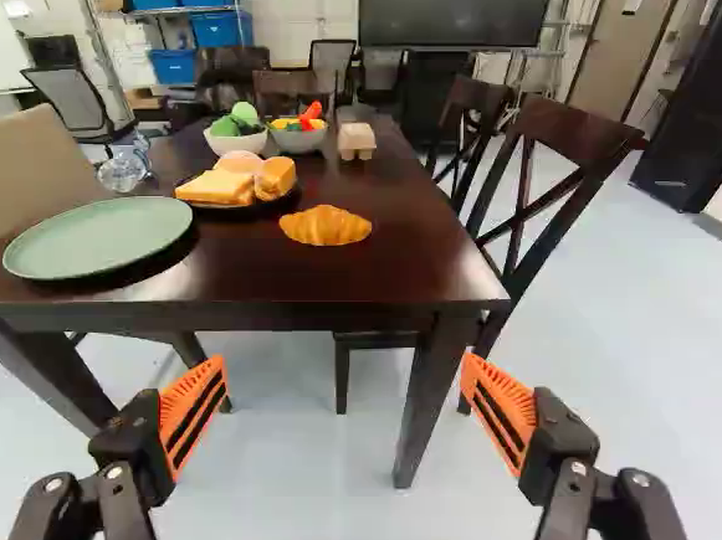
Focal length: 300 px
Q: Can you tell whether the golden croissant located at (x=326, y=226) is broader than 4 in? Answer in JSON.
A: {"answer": false}
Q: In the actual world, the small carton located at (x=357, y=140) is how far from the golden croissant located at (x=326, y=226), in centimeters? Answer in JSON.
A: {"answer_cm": 43.1}
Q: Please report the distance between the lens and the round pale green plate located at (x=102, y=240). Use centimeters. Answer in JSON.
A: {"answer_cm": 46.0}
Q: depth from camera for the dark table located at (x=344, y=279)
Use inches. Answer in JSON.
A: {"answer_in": 15.3}
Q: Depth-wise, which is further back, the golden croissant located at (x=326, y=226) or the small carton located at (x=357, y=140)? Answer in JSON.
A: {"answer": "small carton"}
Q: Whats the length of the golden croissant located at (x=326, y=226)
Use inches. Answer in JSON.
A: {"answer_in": 5.7}
